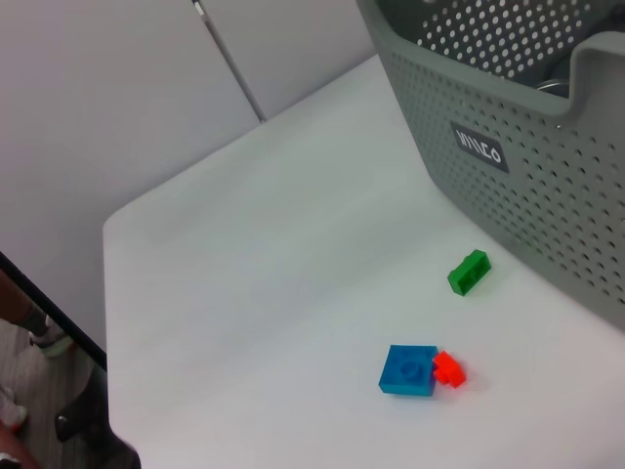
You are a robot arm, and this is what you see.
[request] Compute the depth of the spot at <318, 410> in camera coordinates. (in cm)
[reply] I'd estimate 39.3 centimetres.
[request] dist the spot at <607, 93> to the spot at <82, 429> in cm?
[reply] My estimate is 159.2 centimetres.
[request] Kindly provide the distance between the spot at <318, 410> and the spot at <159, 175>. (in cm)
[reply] Somewhere around 49.3 centimetres.
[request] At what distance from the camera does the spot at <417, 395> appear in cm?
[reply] That's 36.3 centimetres.
